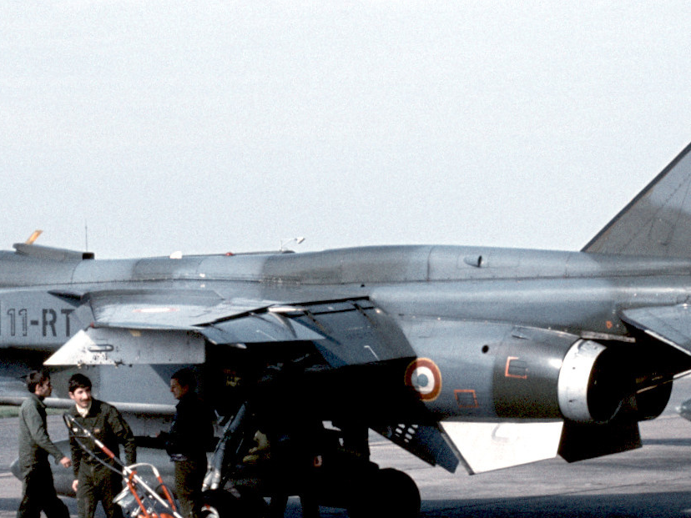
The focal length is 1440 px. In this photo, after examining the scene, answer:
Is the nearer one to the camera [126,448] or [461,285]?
[126,448]

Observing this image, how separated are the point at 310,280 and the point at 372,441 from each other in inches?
599

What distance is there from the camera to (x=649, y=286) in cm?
1367

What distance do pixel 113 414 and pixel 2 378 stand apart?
4272 millimetres

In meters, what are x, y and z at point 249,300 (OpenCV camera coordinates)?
(-1.03, 0.45, 15.53)

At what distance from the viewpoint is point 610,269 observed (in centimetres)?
1406

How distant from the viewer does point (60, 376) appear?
52.0 ft

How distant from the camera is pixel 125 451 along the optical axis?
12.4 metres

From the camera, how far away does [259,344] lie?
14044 mm

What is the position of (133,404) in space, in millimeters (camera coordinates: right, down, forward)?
(-2220, 1531, 15070)

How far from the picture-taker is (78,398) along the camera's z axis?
12.3m

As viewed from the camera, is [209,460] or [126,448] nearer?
[126,448]

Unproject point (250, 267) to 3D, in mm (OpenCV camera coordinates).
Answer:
(-1052, 94, 16036)

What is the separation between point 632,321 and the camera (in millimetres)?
13382

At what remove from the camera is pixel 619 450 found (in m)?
14.2

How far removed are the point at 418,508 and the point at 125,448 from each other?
4713mm

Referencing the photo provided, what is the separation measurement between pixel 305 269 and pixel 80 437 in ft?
13.9

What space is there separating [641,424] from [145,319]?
2358cm

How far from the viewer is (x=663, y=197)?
1433cm

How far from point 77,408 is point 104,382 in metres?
2.76
